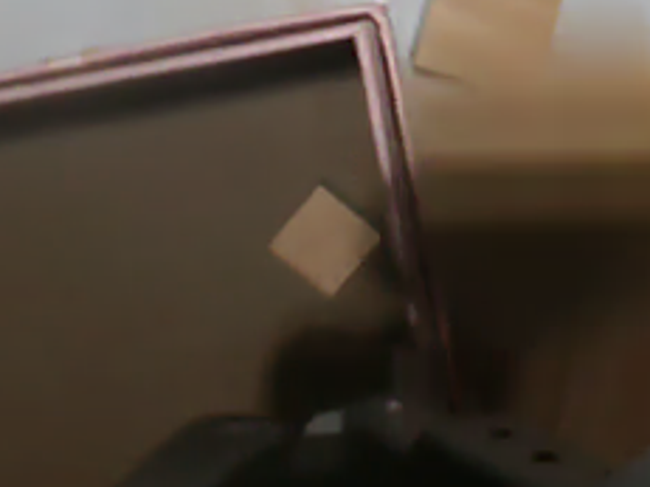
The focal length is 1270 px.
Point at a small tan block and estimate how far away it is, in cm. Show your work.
Position in the image: (325, 243)
Endpoints: (293, 215), (356, 267)
Apparent size = √((356 − 293)² + (267 − 215)²) = 82 px
Real size ≈ 2.0 cm
Distance from the camera = focal length × real size ÷ apparent size = 1270 × 2.0 ÷ 82 = 31.0 cm
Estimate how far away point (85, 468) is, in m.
0.332
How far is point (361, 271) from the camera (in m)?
0.326
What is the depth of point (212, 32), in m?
0.326
